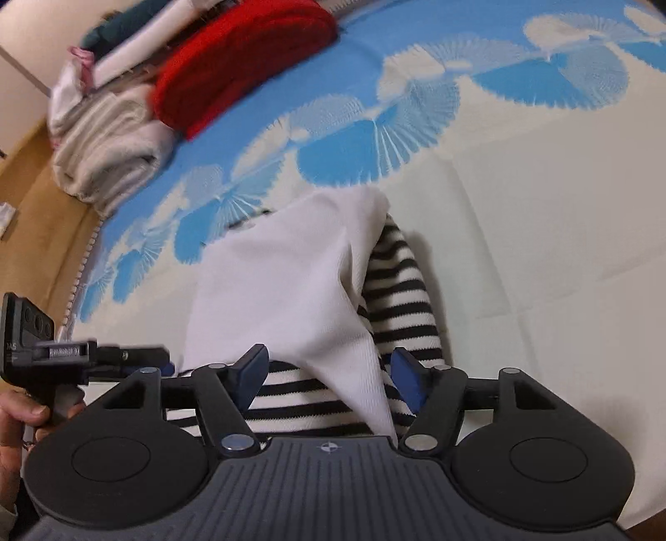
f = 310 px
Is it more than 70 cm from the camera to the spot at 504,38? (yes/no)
no
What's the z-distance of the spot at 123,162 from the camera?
87.2 cm
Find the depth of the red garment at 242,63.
68.6 cm
